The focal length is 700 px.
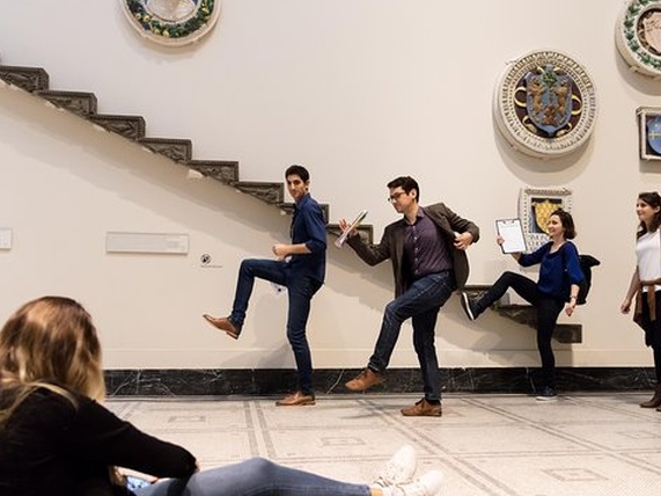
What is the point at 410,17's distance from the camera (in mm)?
6491

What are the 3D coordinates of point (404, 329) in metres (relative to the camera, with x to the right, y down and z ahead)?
(0.66, 0.73, 6.21)

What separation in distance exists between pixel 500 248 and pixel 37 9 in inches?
175

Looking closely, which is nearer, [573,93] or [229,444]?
[229,444]

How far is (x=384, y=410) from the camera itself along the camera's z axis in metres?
5.17

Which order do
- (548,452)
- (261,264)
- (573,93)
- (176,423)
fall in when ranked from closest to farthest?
(548,452) → (176,423) → (261,264) → (573,93)

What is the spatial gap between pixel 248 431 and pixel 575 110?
4426 millimetres

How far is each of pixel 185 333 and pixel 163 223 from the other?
37.2 inches

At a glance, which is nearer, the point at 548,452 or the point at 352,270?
the point at 548,452

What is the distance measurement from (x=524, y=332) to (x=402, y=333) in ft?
3.87

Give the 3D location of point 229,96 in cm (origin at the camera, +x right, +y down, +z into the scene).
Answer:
(-87, -131, 615)

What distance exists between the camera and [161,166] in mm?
5969

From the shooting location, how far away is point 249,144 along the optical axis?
20.1ft

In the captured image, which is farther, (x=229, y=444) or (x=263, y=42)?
(x=263, y=42)

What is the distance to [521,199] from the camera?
6.46 meters

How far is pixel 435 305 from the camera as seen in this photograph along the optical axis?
188 inches

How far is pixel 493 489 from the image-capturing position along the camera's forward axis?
288 cm

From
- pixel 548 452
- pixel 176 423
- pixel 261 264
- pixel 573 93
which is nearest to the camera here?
pixel 548 452

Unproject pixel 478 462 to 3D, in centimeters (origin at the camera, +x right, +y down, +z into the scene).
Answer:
(72, 104, 338)

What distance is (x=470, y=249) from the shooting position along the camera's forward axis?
636 centimetres

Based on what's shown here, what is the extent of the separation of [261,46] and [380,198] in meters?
1.69

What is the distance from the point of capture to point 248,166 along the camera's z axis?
20.0 ft

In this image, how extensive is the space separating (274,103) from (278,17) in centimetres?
78
